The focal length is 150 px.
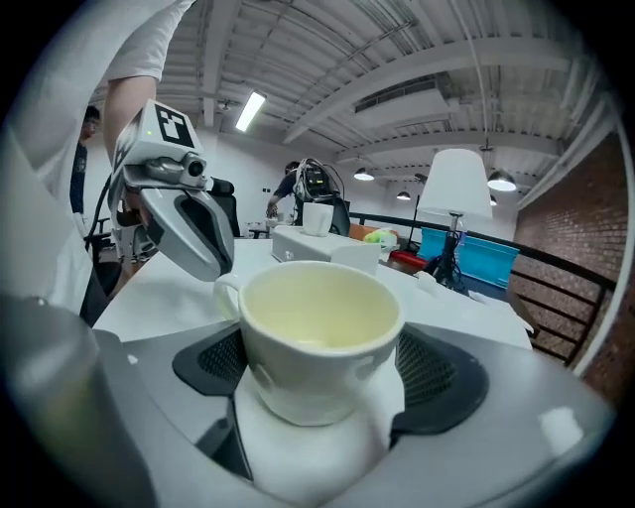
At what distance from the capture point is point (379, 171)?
16.664 feet

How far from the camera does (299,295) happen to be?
10.6 centimetres

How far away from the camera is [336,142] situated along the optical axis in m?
3.67

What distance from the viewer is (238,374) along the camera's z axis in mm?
64

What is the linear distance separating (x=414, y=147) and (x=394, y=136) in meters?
0.59

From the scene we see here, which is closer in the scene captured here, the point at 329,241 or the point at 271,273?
the point at 271,273

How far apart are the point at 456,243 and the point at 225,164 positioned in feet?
13.59

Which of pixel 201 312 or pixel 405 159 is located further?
pixel 405 159

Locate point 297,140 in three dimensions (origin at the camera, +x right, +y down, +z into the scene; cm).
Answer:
(-63.5, -302.8, 358.7)

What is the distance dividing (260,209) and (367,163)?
3.92 m

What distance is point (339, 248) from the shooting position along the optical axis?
0.23 m

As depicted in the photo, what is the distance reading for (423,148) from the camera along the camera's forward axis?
2.56 metres

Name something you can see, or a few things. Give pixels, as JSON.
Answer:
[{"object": "lit strip lamp", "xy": [250, 109]}, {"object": "pale beamed ceiling", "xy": [398, 68]}]

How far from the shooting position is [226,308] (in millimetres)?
87

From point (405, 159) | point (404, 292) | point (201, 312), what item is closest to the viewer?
point (201, 312)

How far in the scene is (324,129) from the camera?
3065 mm

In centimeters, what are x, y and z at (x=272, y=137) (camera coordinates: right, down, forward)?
(-122.7, -288.6, 322.5)

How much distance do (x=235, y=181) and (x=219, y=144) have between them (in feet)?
3.17
